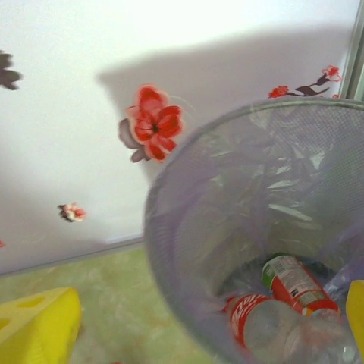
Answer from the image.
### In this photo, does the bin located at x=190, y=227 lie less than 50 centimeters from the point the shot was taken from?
Yes

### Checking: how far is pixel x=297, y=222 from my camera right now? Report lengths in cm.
39.0 centimeters

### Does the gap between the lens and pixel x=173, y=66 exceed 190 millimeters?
Yes

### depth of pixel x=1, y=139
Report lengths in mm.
384 millimeters

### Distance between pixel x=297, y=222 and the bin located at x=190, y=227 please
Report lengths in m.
0.186 meters

